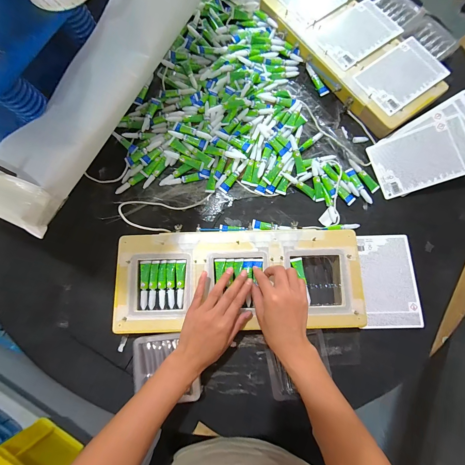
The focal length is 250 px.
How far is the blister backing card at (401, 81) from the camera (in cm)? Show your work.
Opposite edges: (369, 98), (431, 54)
Actual span: about 15.8 cm
Apparent span = sqrt((431 - 369)^2 + (98 - 54)^2) = 76 px
Distance = focal length * actual span / apparent span = 250 * 15.8 / 76 = 52.0 cm
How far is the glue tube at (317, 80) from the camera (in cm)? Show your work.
Opposite edges: (306, 62), (324, 95)
Actual span: about 8.5 cm
Apparent span = sqrt((324 - 306)^2 + (95 - 62)^2) = 38 px
Distance = focal length * actual span / apparent span = 250 * 8.5 / 38 = 55.9 cm
